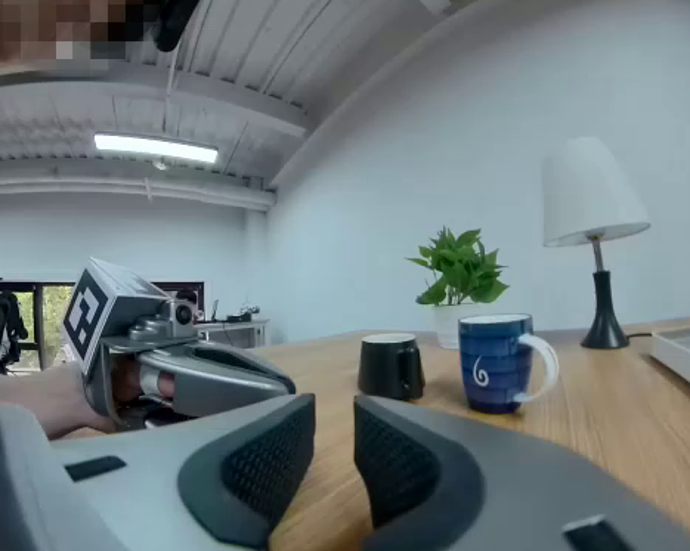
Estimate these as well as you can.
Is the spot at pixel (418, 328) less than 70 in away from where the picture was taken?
Yep
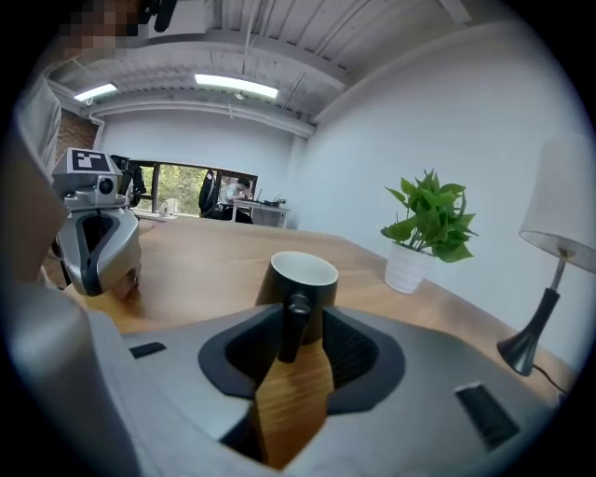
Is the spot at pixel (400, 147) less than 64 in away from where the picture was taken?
Yep
